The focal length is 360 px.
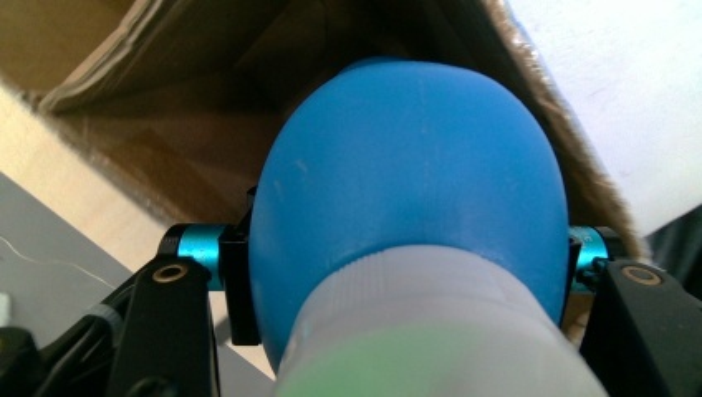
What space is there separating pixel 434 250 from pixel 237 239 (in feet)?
0.17

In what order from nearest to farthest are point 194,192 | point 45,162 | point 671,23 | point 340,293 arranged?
point 340,293 < point 194,192 < point 671,23 < point 45,162

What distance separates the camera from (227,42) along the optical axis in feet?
0.57

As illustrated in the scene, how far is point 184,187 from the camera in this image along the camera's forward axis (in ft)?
0.36

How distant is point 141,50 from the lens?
0.10 meters

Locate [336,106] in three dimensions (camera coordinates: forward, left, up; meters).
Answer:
(0.084, 0.003, 0.022)

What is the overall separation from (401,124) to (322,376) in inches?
2.08

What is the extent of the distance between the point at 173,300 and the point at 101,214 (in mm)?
261

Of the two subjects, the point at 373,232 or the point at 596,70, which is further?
the point at 596,70

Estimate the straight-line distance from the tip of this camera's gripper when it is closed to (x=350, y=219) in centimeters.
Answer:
3.7

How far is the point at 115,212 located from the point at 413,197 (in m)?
0.28

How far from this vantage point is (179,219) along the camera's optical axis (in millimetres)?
94

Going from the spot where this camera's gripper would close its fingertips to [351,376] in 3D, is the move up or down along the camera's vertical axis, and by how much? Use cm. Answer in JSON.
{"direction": "down", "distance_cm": 1.8}

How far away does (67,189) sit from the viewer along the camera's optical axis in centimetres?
27.2

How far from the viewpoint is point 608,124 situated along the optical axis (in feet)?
0.81

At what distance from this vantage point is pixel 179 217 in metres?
0.09

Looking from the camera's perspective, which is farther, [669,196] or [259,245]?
[669,196]

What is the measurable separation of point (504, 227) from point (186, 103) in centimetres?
13.3

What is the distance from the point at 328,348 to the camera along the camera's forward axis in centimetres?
5.5

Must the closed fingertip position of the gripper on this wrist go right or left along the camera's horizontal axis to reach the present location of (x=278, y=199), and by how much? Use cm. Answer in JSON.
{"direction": "left", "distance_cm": 2.7}

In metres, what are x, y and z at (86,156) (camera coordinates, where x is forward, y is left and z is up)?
(0.091, 0.068, 0.011)

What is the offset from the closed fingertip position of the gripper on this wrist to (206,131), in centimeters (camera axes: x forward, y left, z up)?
(3.5, 7.0, 3.5)

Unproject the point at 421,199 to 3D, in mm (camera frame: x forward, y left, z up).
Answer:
(77, -15, 0)

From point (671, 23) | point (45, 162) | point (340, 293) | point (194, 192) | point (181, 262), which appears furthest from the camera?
point (45, 162)

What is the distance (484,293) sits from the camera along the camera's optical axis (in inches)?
2.37

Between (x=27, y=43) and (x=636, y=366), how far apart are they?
0.17 metres

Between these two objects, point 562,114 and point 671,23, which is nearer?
point 562,114
